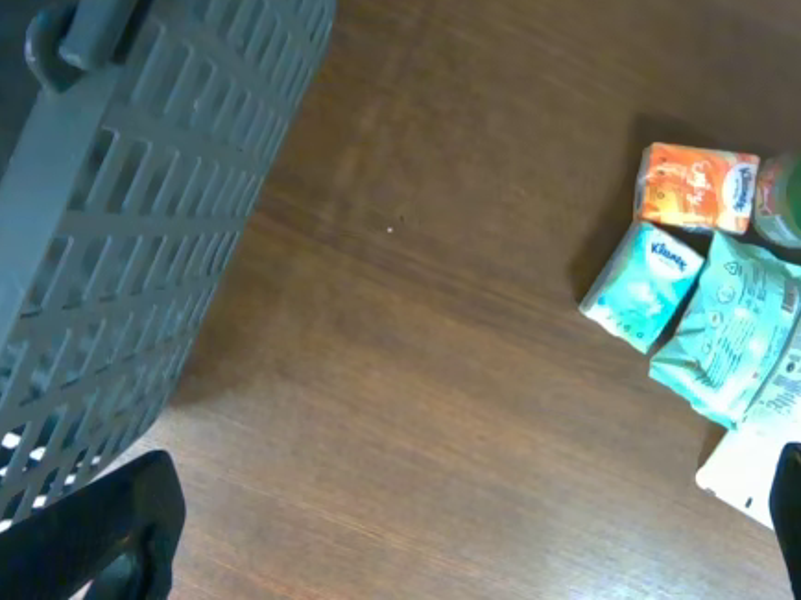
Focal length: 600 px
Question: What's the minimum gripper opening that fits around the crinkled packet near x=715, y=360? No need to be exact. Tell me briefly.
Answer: roughly 0.06 m

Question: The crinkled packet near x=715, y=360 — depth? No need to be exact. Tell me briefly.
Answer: Maybe 0.38 m.

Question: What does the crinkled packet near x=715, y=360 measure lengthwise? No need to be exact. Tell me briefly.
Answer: About 0.11 m.

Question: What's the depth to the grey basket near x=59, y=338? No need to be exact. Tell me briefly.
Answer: 0.21 m from the camera.

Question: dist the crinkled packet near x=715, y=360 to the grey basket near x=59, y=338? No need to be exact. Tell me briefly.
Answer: Around 0.35 m.

